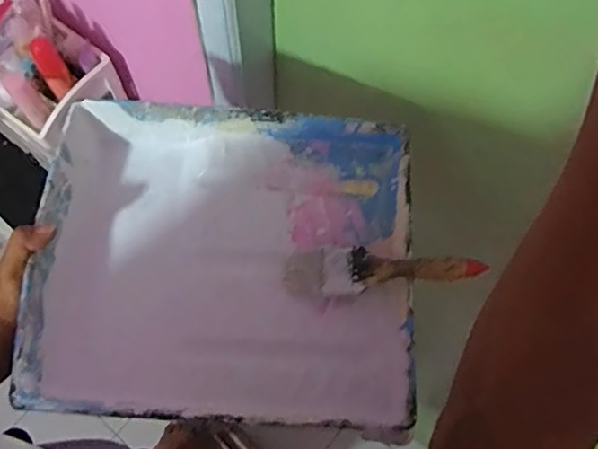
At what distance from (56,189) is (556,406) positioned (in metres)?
0.467

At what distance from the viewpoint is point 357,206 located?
0.599 meters

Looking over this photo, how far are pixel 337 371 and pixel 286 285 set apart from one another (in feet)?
0.302

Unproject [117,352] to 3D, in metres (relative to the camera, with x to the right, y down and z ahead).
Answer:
(-0.172, 0.121, 0.560)

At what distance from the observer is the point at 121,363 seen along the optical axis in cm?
55.5

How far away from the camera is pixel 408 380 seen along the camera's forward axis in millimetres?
531

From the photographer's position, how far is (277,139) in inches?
24.25

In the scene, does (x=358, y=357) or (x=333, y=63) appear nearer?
(x=358, y=357)

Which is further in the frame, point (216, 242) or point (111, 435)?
point (111, 435)

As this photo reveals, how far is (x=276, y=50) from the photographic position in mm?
764

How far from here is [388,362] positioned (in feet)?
1.784

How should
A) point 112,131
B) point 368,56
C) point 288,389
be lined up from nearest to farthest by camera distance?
point 288,389 → point 112,131 → point 368,56

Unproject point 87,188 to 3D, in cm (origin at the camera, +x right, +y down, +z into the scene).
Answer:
(-22.4, -3.9, 61.3)

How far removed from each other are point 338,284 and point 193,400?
0.168 meters

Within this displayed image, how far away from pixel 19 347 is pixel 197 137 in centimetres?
26.6

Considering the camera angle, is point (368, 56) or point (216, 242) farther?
point (368, 56)

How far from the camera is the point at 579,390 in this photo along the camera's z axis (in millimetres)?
278

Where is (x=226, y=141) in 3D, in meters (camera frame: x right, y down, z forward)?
(-0.077, -0.088, 0.614)

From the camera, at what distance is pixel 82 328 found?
1.874ft

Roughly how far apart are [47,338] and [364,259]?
31.5cm

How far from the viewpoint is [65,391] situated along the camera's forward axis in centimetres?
54.6

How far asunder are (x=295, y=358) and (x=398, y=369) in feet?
0.310

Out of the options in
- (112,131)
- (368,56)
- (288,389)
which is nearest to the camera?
(288,389)
